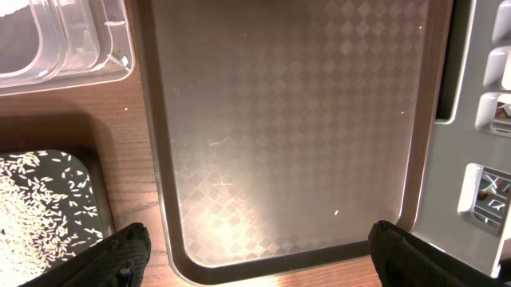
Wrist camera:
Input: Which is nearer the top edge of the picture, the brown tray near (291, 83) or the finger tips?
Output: the brown tray near (291, 83)
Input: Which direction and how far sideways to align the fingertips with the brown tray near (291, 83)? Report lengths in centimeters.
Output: right by 3.4 cm
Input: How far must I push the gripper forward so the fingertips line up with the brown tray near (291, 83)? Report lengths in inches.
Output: 7.3 in
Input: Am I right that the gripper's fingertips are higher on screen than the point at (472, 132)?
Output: no
